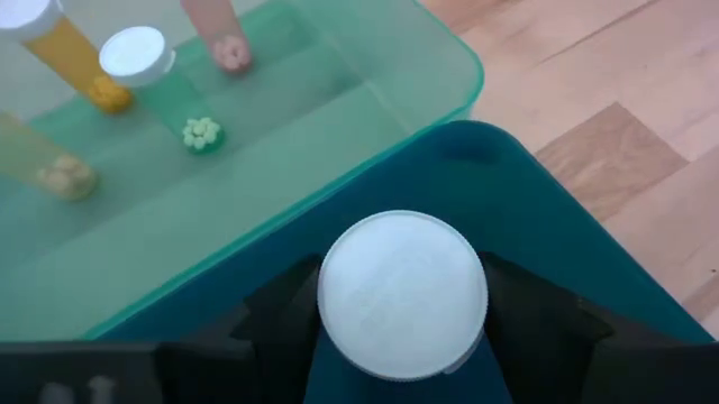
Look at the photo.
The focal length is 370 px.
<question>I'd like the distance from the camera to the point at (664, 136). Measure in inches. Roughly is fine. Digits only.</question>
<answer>8</answer>
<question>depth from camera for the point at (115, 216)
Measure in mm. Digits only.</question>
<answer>191</answer>
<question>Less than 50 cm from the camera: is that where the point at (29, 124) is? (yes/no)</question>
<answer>Yes</answer>
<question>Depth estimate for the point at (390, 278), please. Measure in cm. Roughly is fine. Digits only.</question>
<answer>10</answer>
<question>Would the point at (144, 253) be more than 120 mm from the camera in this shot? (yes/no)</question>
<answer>Yes</answer>
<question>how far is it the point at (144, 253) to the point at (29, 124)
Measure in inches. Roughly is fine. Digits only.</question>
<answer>5</answer>
